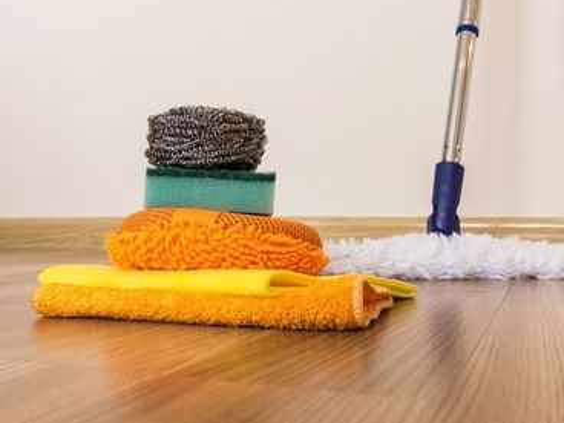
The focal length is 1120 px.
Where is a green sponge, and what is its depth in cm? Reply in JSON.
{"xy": [210, 190], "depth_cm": 89.2}
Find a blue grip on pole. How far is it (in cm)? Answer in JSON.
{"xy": [446, 198], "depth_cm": 131.8}
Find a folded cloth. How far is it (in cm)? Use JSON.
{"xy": [218, 296], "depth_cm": 82.6}
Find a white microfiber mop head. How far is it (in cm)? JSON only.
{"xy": [498, 258], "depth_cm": 118.2}
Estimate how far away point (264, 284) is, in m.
0.807
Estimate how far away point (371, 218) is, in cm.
156.9
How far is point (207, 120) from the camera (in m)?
0.897
